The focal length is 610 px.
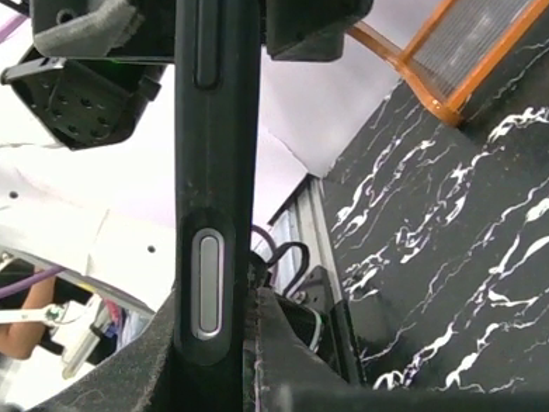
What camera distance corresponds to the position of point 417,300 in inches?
18.66

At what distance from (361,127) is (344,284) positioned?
0.790ft

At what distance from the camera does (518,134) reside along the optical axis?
471 millimetres

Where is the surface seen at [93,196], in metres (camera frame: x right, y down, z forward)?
(-0.245, -0.013, 0.813)

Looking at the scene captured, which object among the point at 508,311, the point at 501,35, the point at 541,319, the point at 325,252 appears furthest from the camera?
the point at 325,252

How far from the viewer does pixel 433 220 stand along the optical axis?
0.513 metres

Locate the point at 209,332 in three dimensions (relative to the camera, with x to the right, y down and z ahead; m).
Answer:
(-0.011, 0.021, 0.099)

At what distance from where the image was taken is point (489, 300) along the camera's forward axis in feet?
1.328

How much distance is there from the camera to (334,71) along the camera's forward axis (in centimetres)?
73.4

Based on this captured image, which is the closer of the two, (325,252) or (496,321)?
(496,321)

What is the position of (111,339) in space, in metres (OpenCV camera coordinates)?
(-0.396, 0.324, 1.454)

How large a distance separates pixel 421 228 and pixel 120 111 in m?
0.299

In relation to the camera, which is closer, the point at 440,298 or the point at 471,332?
the point at 471,332

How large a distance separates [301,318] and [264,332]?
1.504ft

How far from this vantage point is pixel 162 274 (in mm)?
509

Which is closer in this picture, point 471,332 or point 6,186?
point 471,332

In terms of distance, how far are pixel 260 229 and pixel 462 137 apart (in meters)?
0.346

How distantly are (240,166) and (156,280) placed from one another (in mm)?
429

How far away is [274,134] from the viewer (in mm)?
779

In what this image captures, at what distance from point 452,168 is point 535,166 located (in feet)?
0.323

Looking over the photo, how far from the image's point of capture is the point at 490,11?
582mm

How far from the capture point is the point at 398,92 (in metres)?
0.709

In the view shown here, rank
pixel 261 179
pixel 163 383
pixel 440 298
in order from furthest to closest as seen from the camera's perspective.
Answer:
pixel 261 179 → pixel 440 298 → pixel 163 383
